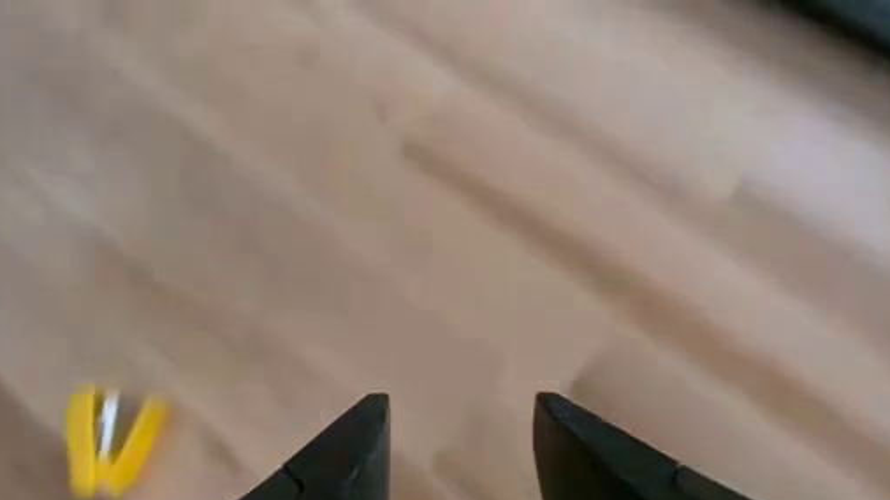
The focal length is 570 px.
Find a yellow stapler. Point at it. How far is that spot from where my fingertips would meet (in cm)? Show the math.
Where the fingertips would meet: pixel (469, 414), depth ≈ 10.9 cm
Yellow stapler: pixel (111, 439), depth ≈ 21.3 cm
Ahead = object depth - fingertip depth = 21.3 - 10.9 = 10.4 cm
Right of the fingertips ≈ -12.5 cm
Down from the fingertips ≈ 2.7 cm
Distance = √(ahead² + right² + down²) = √(10.4² + (-12.5)² + 2.7²) = 16.5 cm
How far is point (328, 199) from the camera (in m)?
0.236
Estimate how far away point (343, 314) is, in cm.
22.5
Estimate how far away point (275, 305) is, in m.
0.229
